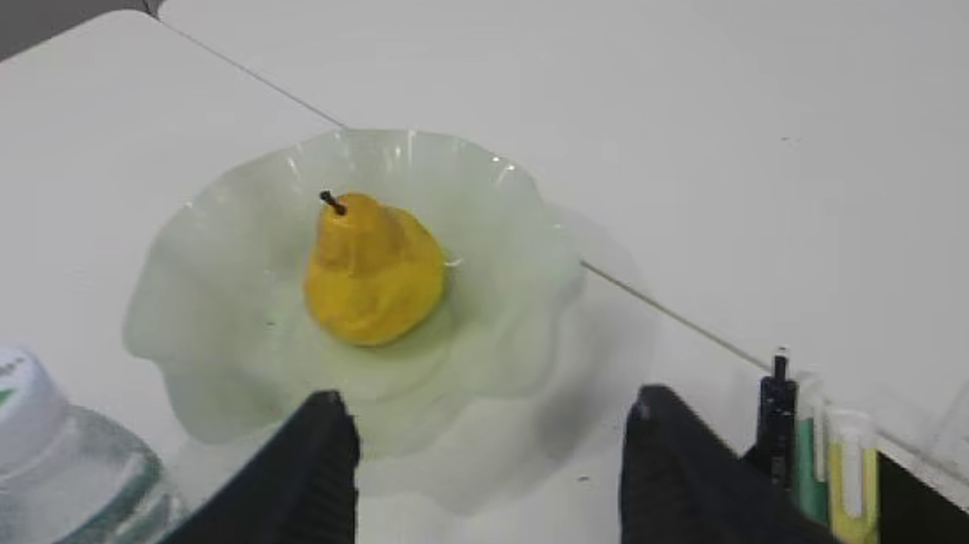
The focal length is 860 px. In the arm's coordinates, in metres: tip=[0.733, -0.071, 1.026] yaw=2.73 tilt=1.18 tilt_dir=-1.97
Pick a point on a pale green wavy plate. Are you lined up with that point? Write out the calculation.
Pale green wavy plate: at (173, 320)
Where the gripper would land if lowered straight down: below the picture
Error right in the picture ≈ -0.155 m
Error up in the picture ≈ 0.203 m
Picture right, in the arm's axes = (cos(yaw), sin(yaw)) = (cos(2.73), sin(2.73)) = (-0.916, 0.400)
Picture up, in the arm's axes = (-sin(yaw), cos(yaw)) = (-0.400, -0.916)
Move = error right * picture right + error up * picture up = -0.155 * (-0.916, 0.400) + 0.203 * (-0.400, -0.916) = (0.061, -0.248) m
Target = tip + move = (0.733, -0.071) + (0.061, -0.248) = (0.794, -0.319) m
Distance to move = sqrt(0.061^2 + (-0.248)^2) = 0.255 m
Lined up (within 0.02 m)? 0.255 >= 0.02, so no
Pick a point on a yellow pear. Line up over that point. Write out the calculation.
Yellow pear: at (375, 271)
Where the gripper would land if lowered straight down: below the picture
Error right in the picture ≈ -0.053 m
Error up in the picture ≈ 0.211 m
Picture right, in the arm's axes = (cos(yaw), sin(yaw)) = (cos(2.73), sin(2.73)) = (-0.916, 0.400)
Picture up, in the arm's axes = (-sin(yaw), cos(yaw)) = (-0.400, -0.916)
Move = error right * picture right + error up * picture up = -0.053 * (-0.916, 0.400) + 0.211 * (-0.400, -0.916) = (-0.036, -0.214) m
Target = tip + move = (0.733, -0.071) + (-0.036, -0.214) = (0.697, -0.285) m
Distance to move = sqrt((-0.036)^2 + (-0.214)^2) = 0.217 m
Lined up before moving (within 0.02 m)? 0.217 >= 0.02, so no
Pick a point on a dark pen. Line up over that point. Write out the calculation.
Dark pen: at (775, 414)
Where the gripper would land if lowered straight down: below the picture
Error right in the picture ≈ 0.094 m
Error up in the picture ≈ 0.082 m
Picture right, in the arm's axes = (cos(yaw), sin(yaw)) = (cos(2.73), sin(2.73)) = (-0.916, 0.400)
Picture up, in the arm's axes = (-sin(yaw), cos(yaw)) = (-0.400, -0.916)
Move = error right * picture right + error up * picture up = 0.094 * (-0.916, 0.400) + 0.082 * (-0.400, -0.916) = (-0.119, -0.038) m
Target = tip + move = (0.733, -0.071) + (-0.119, -0.038) = (0.614, -0.109) m
Distance to move = sqrt((-0.119)^2 + (-0.038)^2) = 0.125 m
Lined up before moving (within 0.02 m)? 0.125 >= 0.02, so no
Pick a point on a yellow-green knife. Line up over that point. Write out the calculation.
Yellow-green knife: at (851, 483)
Where the gripper would land if lowered straight down: below the picture
Error right in the picture ≈ 0.119 m
Error up in the picture ≈ 0.067 m
Picture right, in the arm's axes = (cos(yaw), sin(yaw)) = (cos(2.73), sin(2.73)) = (-0.916, 0.400)
Picture up, in the arm's axes = (-sin(yaw), cos(yaw)) = (-0.400, -0.916)
Move = error right * picture right + error up * picture up = 0.119 * (-0.916, 0.400) + 0.067 * (-0.400, -0.916) = (-0.136, -0.014) m
Target = tip + move = (0.733, -0.071) + (-0.136, -0.014) = (0.597, -0.085) m
Distance to move = sqrt((-0.136)^2 + (-0.014)^2) = 0.137 m
Lined up before moving (within 0.02 m)? 0.137 >= 0.02, so no
